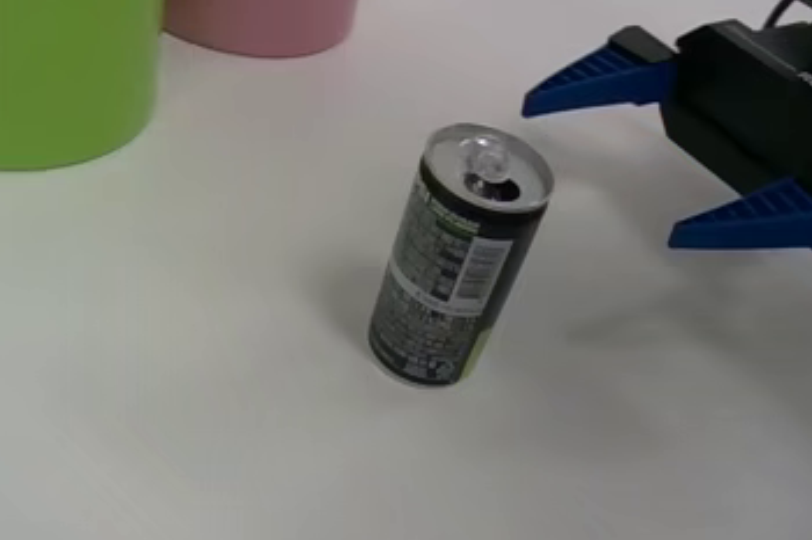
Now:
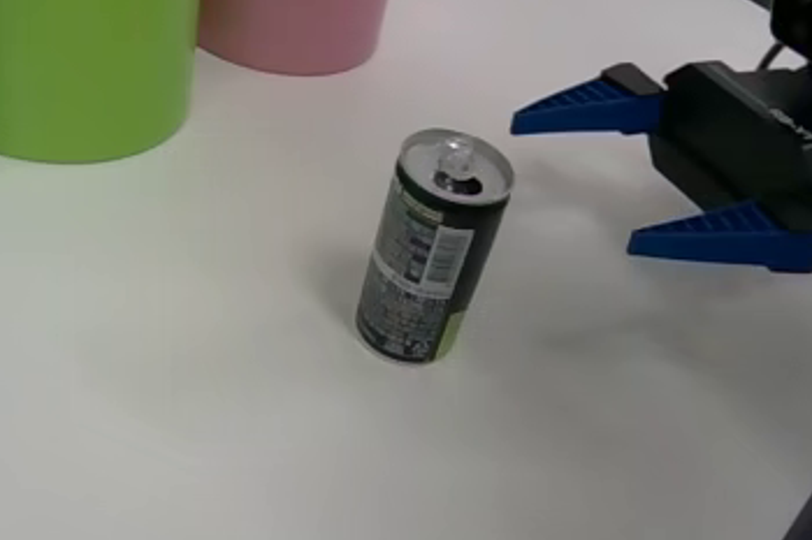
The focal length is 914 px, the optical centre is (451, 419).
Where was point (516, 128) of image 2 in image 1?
[527, 110]
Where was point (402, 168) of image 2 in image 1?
[429, 171]
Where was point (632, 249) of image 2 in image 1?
[673, 242]
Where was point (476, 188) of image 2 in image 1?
[513, 193]
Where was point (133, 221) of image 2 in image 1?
[106, 235]
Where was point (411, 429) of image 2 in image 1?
[443, 463]
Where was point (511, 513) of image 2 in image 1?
out of view
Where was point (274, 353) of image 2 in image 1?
[283, 383]
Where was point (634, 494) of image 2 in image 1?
[686, 520]
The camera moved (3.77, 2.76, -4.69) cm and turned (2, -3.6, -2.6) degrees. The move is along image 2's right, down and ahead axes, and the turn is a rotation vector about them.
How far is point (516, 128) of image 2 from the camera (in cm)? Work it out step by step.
Same point in image 1: (527, 110)
Lens distortion: small
Without the rotation = (527, 110) rotated by (-2, 3.6, 2.6) degrees = (597, 148)
Disparity in x = 597 - 516 = 81 px
Pixels from centre = 597 - 451 = 146 px
Depth = (focal length * move right - pixels from centre * move ahead) / disparity = (914 * 3.77 - 146 * (-4.69)) / 81 = (3445.78 - (-684.74)) / 81 = 4130.52 / 81 = 51.0 cm
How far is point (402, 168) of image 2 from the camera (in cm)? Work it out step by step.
Same point in image 1: (429, 171)
Lens distortion: small
Without the rotation = (429, 171) rotated by (-2, 3.6, 2.6) degrees = (497, 205)
Disparity in x = 497 - 402 = 95 px
Pixels from centre = 497 - 451 = 46 px
Depth = (focal length * move right - pixels from centre * move ahead) / disparity = (914 * 3.77 - 46 * (-4.69)) / 95 = (3445.78 - (-215.74)) / 95 = 3661.52 / 95 = 38.5 cm
